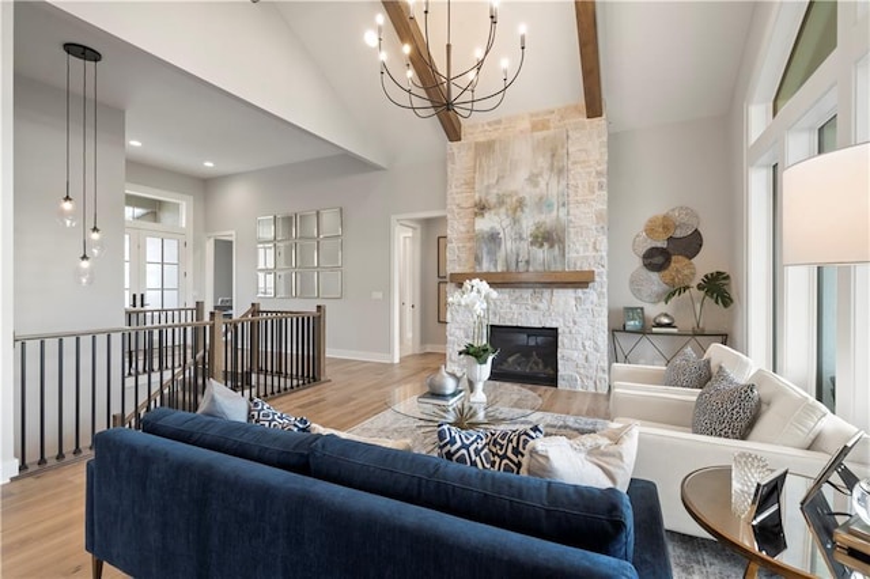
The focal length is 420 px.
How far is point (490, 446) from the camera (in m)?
1.366
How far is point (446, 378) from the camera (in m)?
2.922
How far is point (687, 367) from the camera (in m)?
2.930
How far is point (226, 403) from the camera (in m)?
1.730
